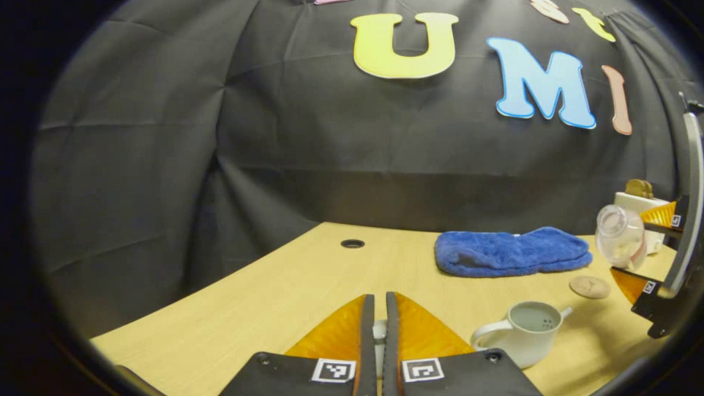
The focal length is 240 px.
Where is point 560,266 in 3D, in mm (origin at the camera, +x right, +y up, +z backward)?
(406, -158, -306)

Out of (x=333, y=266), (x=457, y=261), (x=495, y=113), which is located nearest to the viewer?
(x=457, y=261)

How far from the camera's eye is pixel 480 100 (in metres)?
0.522

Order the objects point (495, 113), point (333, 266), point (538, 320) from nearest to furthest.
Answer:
point (538, 320) < point (333, 266) < point (495, 113)

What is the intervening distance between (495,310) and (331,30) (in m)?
0.933

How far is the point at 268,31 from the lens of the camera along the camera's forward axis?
0.629 meters

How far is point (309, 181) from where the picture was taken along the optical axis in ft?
2.228

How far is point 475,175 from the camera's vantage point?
561 millimetres

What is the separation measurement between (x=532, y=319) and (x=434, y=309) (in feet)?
0.476

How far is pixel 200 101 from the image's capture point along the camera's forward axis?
1.983 ft

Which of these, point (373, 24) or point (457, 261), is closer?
point (457, 261)

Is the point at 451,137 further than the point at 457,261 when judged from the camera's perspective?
Yes

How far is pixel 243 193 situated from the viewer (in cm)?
71.9

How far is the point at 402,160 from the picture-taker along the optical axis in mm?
604

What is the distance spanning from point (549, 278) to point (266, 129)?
0.850 metres

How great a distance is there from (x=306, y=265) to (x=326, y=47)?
2.316 ft

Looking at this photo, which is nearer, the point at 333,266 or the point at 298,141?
the point at 333,266

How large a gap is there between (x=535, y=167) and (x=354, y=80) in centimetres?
59.2

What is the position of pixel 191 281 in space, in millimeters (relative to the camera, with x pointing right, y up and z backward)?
(-594, -340, -656)

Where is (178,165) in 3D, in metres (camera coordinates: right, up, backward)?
(-0.554, 0.110, -0.586)

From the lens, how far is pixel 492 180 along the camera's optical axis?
550 millimetres

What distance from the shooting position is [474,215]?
1.926ft

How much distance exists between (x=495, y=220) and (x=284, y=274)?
1.847 ft
